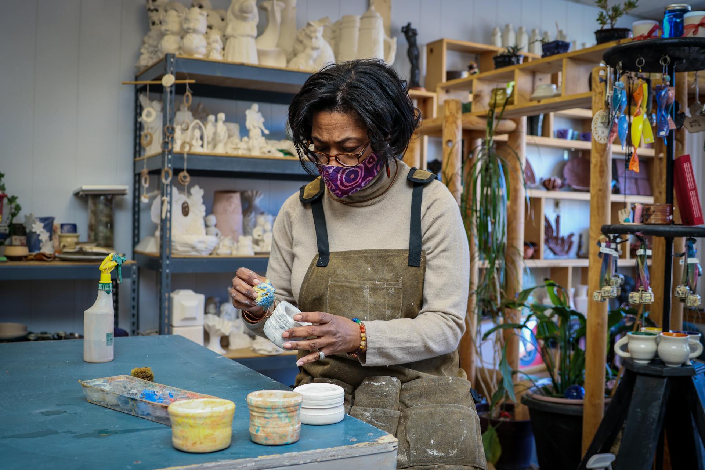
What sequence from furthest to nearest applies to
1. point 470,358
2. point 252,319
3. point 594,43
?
point 594,43
point 470,358
point 252,319

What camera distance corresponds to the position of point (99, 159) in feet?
12.6

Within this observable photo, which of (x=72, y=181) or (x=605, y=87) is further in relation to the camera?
(x=72, y=181)

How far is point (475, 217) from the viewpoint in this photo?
11.0 ft

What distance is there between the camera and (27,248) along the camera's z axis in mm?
3355

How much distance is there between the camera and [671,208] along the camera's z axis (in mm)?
2186

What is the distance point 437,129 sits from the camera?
3.93m

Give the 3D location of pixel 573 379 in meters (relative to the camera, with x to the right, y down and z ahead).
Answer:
(1.00, 0.66, 3.01)

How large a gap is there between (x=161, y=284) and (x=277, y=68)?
4.29 ft

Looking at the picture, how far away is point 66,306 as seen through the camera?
3.74 m

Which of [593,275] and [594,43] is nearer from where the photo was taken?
[593,275]

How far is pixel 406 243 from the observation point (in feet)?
5.35

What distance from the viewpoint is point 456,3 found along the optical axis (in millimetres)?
4996

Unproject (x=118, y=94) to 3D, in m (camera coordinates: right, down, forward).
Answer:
(-1.37, -0.82, 3.88)

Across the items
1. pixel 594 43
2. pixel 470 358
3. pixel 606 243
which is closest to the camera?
pixel 606 243

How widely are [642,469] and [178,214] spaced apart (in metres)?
2.50

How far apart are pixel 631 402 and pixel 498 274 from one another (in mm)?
1351

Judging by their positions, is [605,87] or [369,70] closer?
[369,70]

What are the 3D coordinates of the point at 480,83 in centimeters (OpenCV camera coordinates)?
(73, -87, 380)

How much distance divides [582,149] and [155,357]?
15.8 feet

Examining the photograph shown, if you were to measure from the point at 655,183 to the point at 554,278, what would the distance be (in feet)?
9.06

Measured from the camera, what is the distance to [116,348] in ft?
6.11

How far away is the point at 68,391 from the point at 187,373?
10.5 inches
